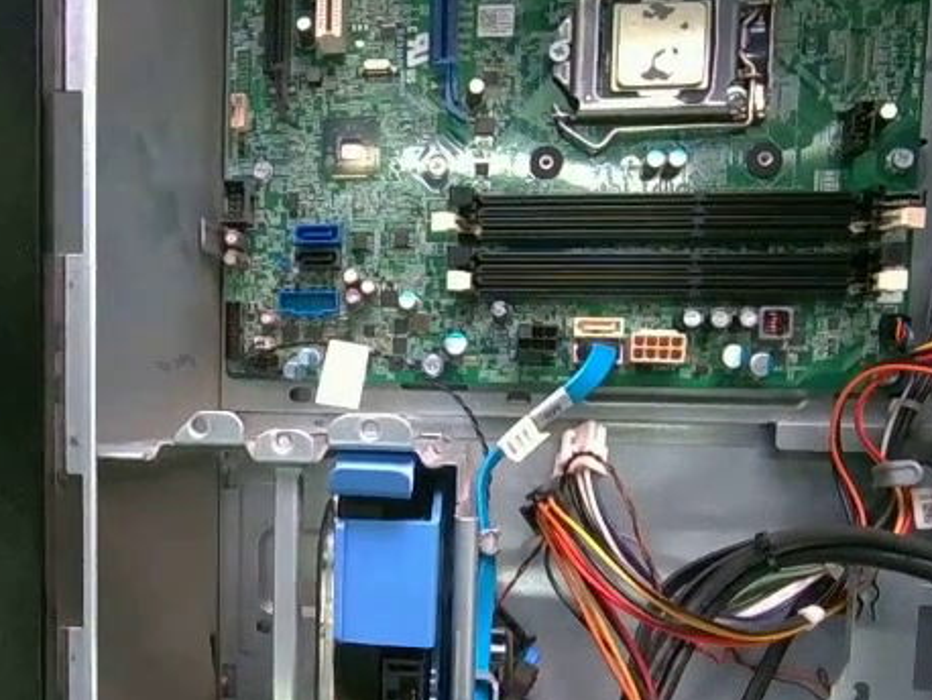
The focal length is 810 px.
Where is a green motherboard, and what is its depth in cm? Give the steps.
Location: (501, 167)
Edge pixels: (225, 169), (919, 178)
Apparent span = √((919 − 225)² + (178 − 169)²) = 694 px
Actual span ≈ 25.0 cm
Distance = focal length × actual span / apparent span = 810 × 25.0 / 694 = 29.2 cm
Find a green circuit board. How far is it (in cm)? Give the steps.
Location: (383, 94)
Edge pixels: (226, 169), (918, 178)
Apparent span = √((918 − 226)² + (178 − 169)²) = 692 px
Actual span ≈ 24.9 cm
Distance = focal length × actual span / apparent span = 810 × 24.9 / 692 = 29.1 cm
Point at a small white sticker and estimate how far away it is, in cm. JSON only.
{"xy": [342, 379], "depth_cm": 25.5}
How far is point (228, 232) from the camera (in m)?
0.303
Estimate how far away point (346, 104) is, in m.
0.304
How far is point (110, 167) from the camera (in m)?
0.226
